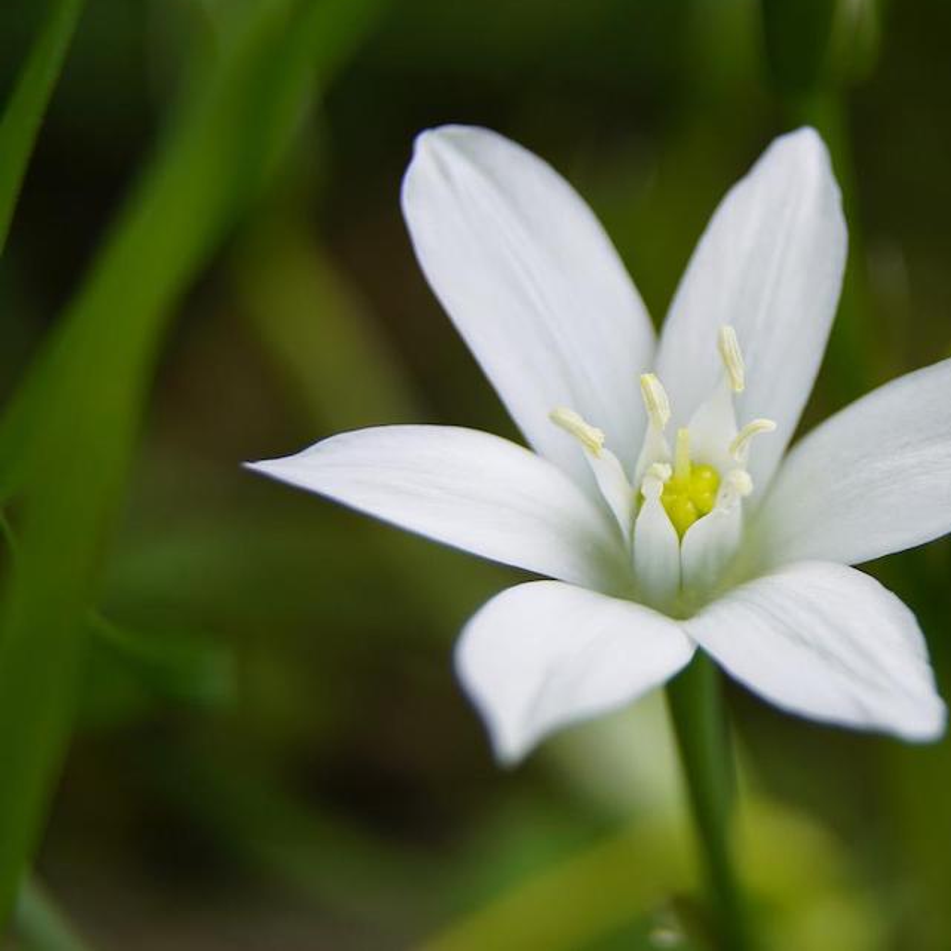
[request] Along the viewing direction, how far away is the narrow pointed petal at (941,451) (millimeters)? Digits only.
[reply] 95
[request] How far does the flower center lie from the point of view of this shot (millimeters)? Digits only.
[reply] 105
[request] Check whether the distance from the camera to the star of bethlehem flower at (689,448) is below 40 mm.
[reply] no
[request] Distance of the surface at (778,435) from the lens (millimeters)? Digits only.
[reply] 102
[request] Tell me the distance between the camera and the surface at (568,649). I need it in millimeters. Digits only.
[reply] 88
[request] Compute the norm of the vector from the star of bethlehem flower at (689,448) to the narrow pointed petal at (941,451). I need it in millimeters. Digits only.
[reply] 15
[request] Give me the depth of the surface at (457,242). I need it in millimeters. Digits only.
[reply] 100
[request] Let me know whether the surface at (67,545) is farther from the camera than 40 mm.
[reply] yes
